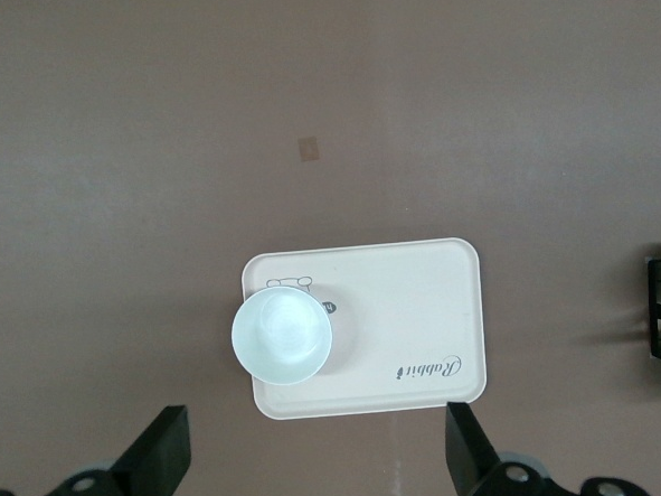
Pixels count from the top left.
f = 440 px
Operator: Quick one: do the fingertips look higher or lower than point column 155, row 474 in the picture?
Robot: The fingertips are higher in the picture.
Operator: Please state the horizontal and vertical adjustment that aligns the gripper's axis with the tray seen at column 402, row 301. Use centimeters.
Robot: Go 8.2 centimeters right and 4.3 centimeters down.
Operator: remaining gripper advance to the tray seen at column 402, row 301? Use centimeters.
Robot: About 40.2 centimeters, forward only.
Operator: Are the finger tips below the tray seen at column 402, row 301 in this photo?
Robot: Yes.
